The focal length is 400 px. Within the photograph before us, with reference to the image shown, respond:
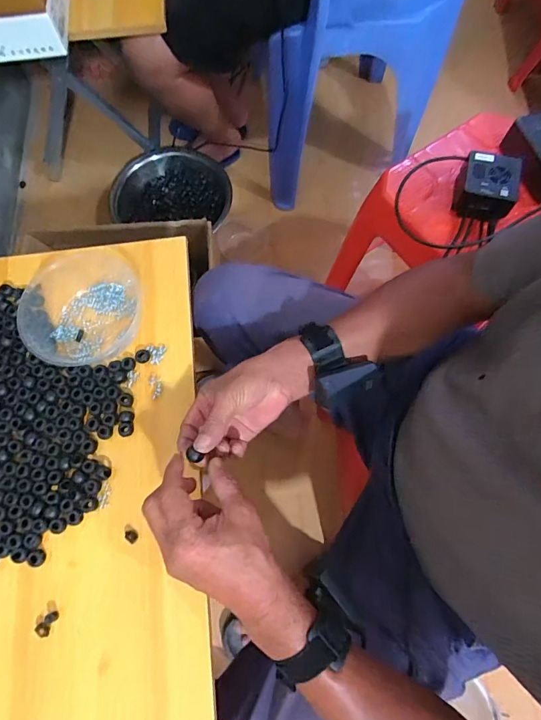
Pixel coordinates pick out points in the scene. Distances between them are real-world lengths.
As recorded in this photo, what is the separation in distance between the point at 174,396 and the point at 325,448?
52.6 cm

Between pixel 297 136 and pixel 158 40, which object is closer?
pixel 158 40

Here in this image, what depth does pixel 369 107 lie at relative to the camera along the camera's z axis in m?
1.148

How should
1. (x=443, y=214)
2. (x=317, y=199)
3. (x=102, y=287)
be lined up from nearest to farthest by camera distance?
(x=102, y=287)
(x=443, y=214)
(x=317, y=199)

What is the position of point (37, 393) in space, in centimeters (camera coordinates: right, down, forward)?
(-27.7, 4.0, 47.6)

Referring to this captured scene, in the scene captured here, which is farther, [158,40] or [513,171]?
[158,40]

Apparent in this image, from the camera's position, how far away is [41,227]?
1200 millimetres

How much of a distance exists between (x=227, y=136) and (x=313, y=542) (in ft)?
3.491

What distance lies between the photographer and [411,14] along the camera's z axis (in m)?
0.773

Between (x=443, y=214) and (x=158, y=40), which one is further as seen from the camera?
(x=158, y=40)

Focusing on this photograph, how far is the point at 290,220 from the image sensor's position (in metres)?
1.101

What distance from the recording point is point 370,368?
412 millimetres

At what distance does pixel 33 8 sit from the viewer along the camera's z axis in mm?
585

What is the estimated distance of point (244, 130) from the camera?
1122 mm

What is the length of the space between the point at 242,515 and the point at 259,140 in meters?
1.123

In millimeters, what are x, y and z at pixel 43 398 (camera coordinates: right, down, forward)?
(-270, 46, 474)

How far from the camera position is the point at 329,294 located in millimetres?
550

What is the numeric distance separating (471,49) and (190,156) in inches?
38.90

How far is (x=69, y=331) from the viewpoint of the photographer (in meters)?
0.504

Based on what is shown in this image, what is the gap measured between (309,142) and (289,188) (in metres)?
0.162

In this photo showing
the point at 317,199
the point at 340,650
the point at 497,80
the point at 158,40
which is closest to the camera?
the point at 340,650

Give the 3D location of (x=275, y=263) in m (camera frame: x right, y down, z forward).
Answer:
(0.016, -0.283, 1.165)

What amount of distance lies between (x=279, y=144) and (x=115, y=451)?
84.7 centimetres
